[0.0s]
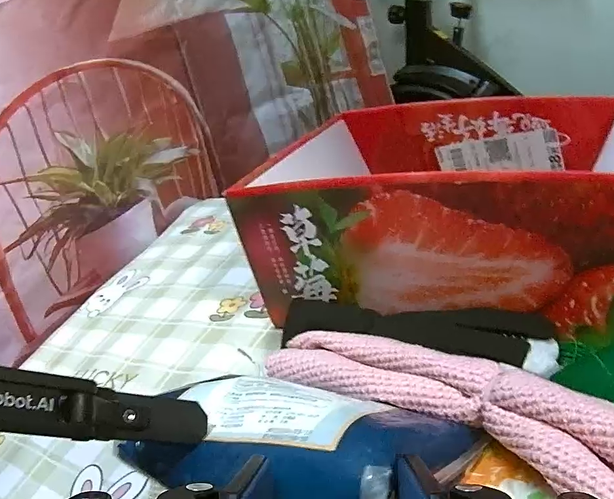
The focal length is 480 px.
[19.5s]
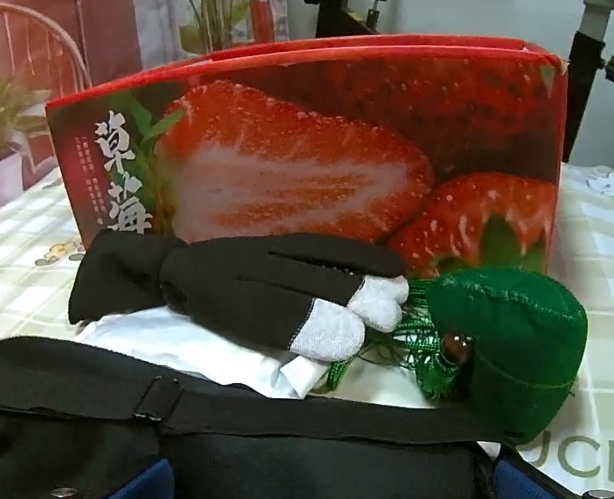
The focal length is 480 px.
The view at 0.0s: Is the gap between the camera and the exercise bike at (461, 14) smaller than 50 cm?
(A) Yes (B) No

(B) No

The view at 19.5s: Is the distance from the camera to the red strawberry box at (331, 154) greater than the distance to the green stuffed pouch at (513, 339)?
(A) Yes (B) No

(A) Yes

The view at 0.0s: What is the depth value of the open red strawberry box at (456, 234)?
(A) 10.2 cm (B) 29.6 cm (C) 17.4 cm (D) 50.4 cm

(B) 29.6 cm

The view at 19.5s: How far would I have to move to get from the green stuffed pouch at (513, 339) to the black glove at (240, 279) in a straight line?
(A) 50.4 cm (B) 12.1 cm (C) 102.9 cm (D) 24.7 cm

(B) 12.1 cm

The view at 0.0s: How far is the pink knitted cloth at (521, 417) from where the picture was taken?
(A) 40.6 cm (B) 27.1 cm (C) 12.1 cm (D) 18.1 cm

(D) 18.1 cm

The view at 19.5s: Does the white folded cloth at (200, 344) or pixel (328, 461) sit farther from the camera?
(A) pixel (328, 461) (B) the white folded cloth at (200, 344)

(B) the white folded cloth at (200, 344)

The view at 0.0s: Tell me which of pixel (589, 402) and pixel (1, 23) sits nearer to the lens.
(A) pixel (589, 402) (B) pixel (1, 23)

(A) pixel (589, 402)

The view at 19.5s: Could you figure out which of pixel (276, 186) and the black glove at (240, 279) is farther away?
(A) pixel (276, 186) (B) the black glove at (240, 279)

(A) pixel (276, 186)

